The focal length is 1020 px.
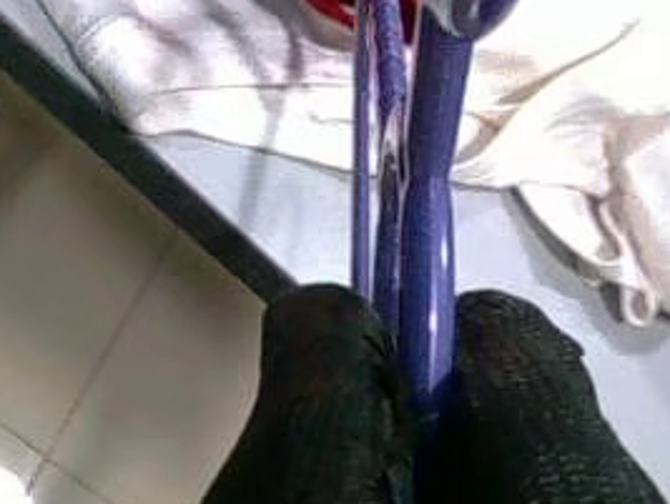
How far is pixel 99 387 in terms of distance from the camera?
109.6cm

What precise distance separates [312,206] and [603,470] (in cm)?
25.3

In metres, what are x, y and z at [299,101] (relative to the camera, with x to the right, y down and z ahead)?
(-0.011, -0.048, 0.323)

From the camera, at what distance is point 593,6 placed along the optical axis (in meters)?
0.403

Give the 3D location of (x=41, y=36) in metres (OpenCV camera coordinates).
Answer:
(-0.076, -0.056, 0.261)

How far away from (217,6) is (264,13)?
18 millimetres

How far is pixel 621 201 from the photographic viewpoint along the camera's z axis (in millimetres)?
415

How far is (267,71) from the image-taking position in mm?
316

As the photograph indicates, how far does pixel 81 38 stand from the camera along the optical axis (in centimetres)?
26.2

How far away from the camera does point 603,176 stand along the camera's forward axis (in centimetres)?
41.5

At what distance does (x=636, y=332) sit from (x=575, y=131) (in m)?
0.096

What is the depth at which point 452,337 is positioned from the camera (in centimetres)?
8.2

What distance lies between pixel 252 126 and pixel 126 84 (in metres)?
0.049

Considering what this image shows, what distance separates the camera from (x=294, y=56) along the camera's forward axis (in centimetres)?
32.8

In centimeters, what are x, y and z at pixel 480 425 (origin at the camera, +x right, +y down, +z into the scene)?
(1.0, 1.2, 7.3)

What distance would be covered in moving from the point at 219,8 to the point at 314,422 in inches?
10.19

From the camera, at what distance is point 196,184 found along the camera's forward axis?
0.285 m
